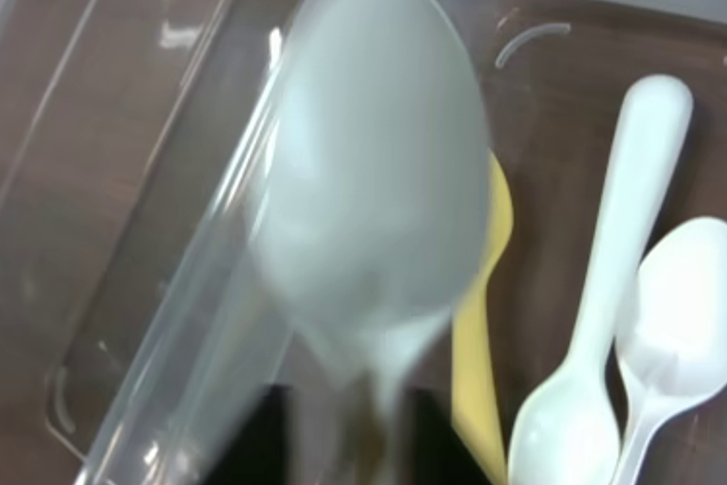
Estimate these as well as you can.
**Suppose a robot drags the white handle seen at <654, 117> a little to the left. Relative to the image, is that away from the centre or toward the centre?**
Toward the centre

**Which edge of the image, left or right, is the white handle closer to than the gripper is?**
Right

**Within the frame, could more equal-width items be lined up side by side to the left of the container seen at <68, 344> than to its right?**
No

